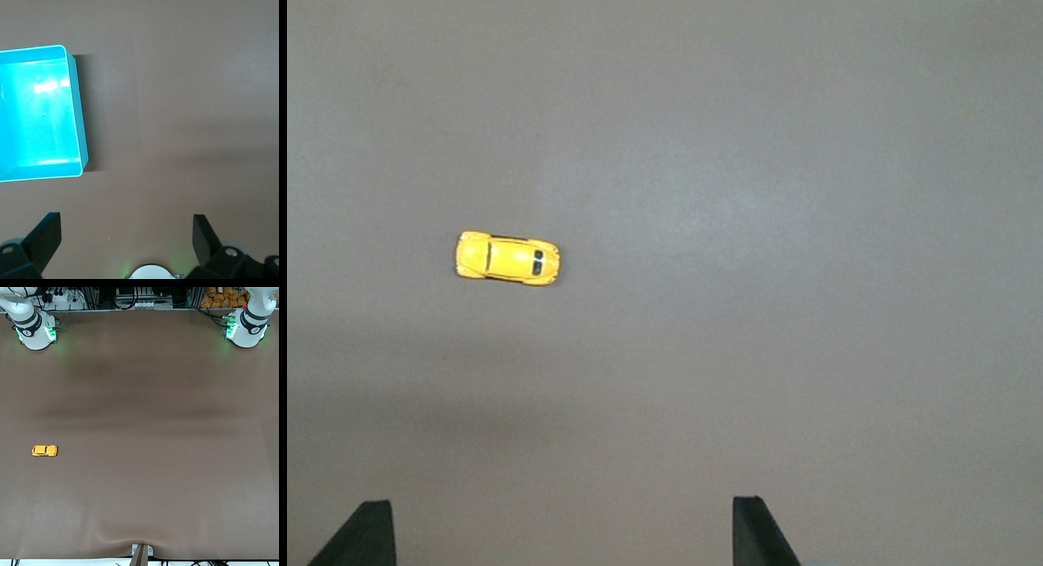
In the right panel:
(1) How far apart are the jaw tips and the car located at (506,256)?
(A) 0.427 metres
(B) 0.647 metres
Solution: (A) 0.427 metres
